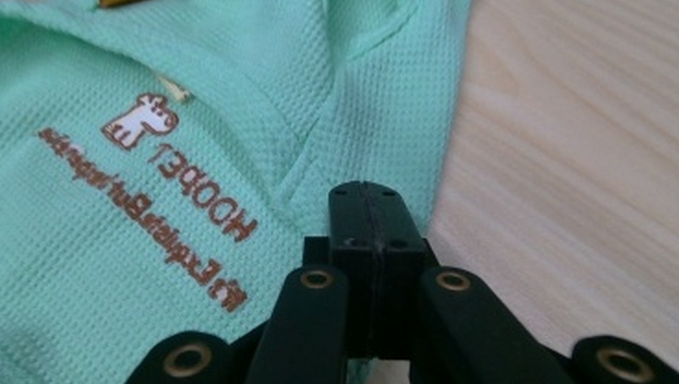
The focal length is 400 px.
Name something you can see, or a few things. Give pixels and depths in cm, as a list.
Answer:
- garment [115, 192]: 12.2 cm

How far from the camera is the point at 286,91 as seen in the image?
0.379 feet

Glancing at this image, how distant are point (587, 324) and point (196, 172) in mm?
114

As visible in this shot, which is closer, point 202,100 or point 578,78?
point 202,100

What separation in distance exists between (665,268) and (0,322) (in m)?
0.174

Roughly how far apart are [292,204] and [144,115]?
0.061 m

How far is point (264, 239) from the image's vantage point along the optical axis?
0.096 metres

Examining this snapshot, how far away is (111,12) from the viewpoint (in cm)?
15.1

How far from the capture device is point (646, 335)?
112 millimetres

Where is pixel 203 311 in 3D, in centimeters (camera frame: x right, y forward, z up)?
(-3.1, 9.0, -2.7)

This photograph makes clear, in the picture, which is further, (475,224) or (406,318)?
(475,224)

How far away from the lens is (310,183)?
0.099 meters

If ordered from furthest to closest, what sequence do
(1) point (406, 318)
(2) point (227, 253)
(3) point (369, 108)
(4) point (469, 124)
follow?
1. (4) point (469, 124)
2. (3) point (369, 108)
3. (2) point (227, 253)
4. (1) point (406, 318)

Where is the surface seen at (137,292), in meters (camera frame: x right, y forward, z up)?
(-0.047, 0.092, -0.024)

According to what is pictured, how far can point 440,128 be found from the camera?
115 millimetres

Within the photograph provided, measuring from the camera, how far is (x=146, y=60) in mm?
124

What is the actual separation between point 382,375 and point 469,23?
13.2 centimetres

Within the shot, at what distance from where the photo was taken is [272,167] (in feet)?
0.327
